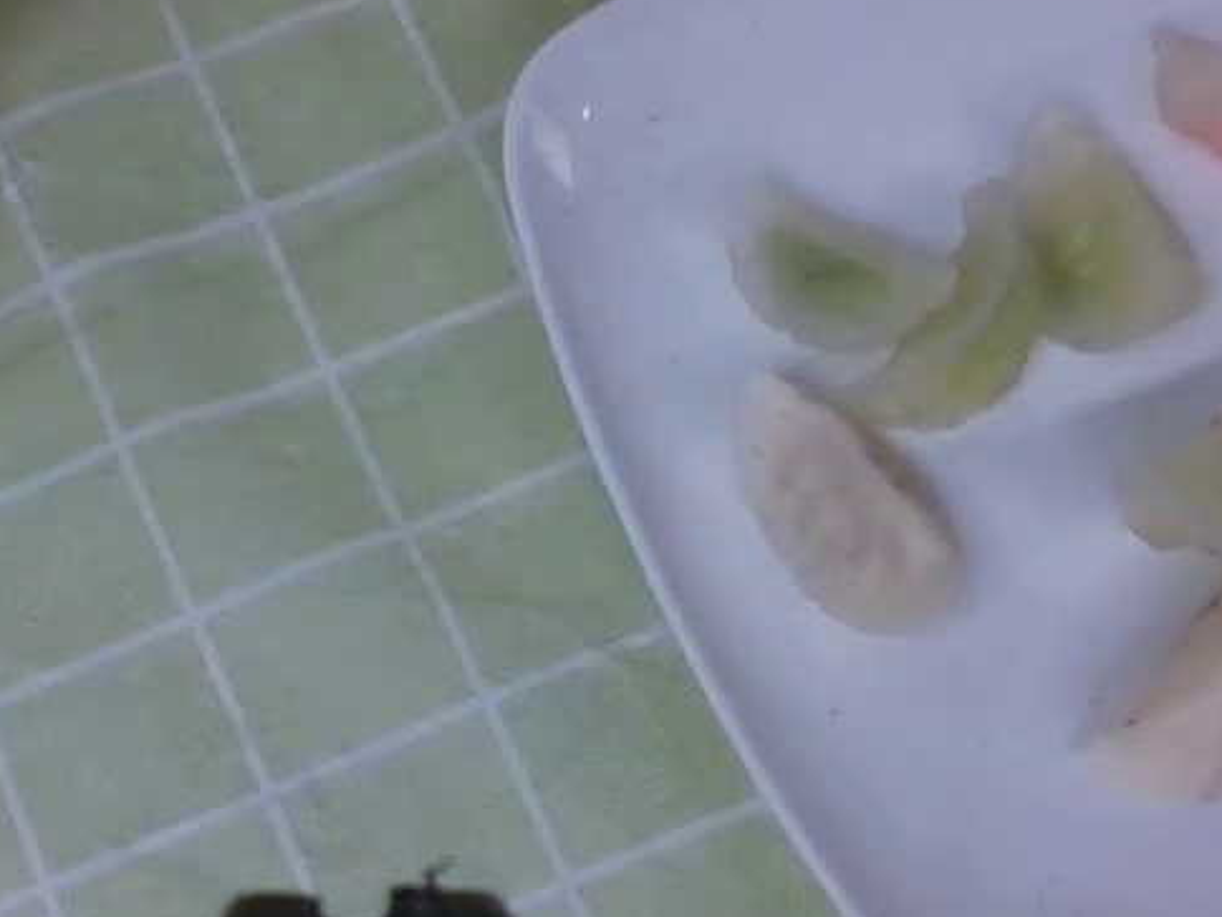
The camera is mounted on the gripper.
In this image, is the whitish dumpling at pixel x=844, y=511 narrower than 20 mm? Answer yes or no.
No
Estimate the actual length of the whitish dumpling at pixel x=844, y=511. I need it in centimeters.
Estimated 5.8 cm.
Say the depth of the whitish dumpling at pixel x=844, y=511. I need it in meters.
Estimated at 0.448 m.
